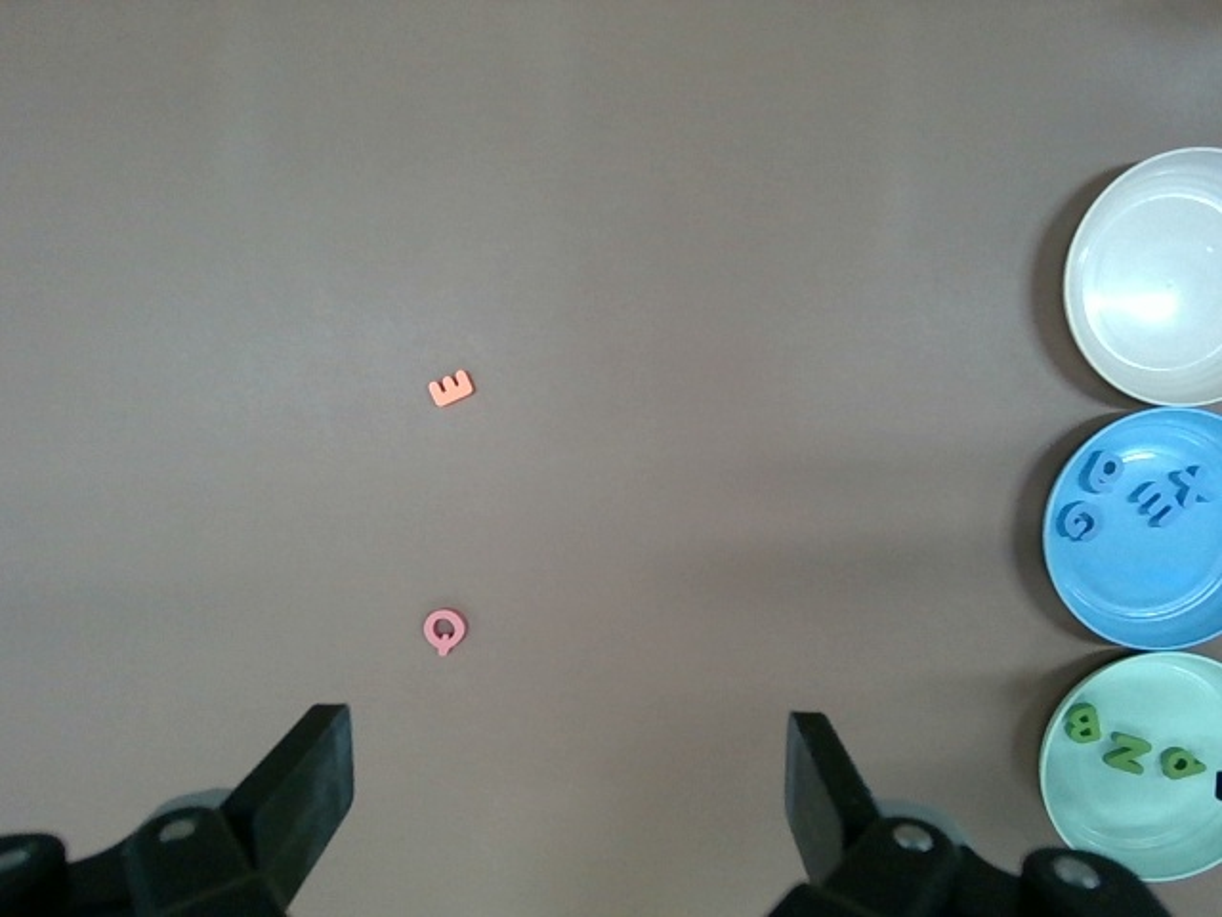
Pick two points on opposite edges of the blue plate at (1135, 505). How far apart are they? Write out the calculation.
Real size ≈ 18.9 cm
Opposite edges: (1132, 415), (1132, 646)
Size in pixels = 646 - 415 = 231 px
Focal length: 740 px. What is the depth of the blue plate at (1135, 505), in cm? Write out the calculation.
Depth = focal length × real size / size in pixels = 740 × 18.9 / 231 = 60.5 cm
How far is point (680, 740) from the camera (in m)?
0.623
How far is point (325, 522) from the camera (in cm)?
60.3
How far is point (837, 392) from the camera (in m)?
0.599
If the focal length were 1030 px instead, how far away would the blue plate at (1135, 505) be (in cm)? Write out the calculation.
Depth = focal length × real size / size in pixels = 1030 × 18.9 / 231 = 84.3 cm
